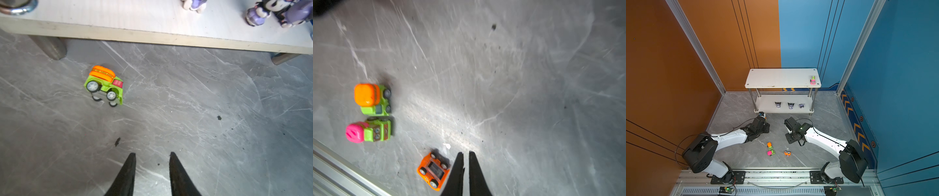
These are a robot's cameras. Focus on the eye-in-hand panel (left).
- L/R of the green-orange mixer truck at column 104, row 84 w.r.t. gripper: left
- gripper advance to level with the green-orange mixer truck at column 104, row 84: 61mm
